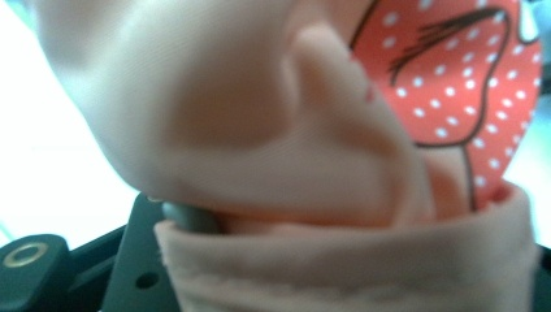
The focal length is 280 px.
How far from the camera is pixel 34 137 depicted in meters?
0.168

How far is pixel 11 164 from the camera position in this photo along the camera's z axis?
0.532 feet

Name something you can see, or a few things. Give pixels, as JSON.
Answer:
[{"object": "folded cuff", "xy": [351, 260]}]

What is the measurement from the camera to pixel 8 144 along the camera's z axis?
6.47 inches

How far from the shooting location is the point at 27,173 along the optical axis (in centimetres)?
16.2

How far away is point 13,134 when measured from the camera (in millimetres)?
166

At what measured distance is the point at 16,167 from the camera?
0.162 meters

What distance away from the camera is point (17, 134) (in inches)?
6.56
